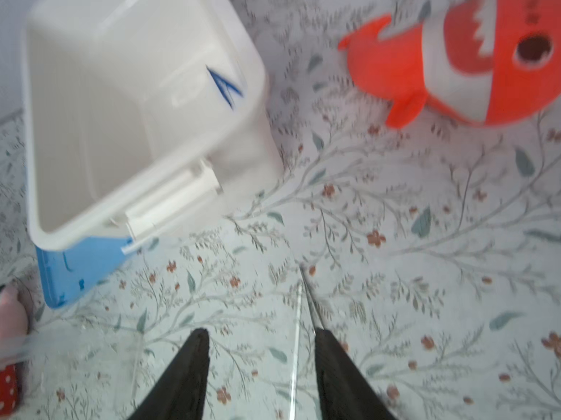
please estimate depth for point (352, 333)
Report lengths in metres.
Its depth is about 0.271 metres.
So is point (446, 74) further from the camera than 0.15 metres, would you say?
yes
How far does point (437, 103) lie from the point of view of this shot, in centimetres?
Roughly 25.6 centimetres.
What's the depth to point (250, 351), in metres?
Close to 0.293 metres.
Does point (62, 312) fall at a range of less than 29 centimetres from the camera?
no
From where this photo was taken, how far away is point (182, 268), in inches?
The depth is 13.3 inches.
